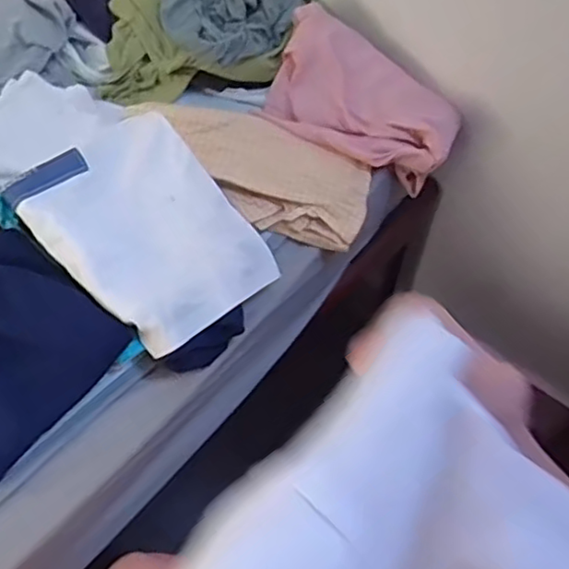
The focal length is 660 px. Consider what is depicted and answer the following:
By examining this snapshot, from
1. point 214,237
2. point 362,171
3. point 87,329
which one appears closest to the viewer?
point 87,329

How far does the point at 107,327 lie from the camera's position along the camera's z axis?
24.63 inches

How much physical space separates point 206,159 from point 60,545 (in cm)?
46.1

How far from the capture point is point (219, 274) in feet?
2.183

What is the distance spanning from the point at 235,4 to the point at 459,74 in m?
0.331

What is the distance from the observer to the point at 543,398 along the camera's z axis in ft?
3.953

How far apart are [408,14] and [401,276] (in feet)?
1.489

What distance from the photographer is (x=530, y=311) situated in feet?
4.080

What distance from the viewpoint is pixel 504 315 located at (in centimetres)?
129.5

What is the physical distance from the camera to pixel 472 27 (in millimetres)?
795

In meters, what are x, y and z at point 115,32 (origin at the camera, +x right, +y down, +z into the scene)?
(-0.232, -0.346, 0.904)

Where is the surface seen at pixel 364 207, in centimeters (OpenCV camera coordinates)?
(9.9, -9.5, 80.7)

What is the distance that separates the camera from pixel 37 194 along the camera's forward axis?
65.5cm

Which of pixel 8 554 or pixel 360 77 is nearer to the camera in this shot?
pixel 8 554

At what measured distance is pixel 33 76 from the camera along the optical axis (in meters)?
0.847

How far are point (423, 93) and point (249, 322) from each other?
0.422 metres

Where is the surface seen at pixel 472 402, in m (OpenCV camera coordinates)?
(0.055, 0.035, 0.193)

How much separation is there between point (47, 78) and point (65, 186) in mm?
278

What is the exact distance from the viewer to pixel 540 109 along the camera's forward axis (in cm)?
85.6

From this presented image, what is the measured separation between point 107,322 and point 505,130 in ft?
2.119

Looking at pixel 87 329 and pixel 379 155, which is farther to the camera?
pixel 379 155

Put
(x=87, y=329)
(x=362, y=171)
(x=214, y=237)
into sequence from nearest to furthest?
(x=87, y=329)
(x=214, y=237)
(x=362, y=171)

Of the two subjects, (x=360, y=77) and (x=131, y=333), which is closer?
(x=131, y=333)
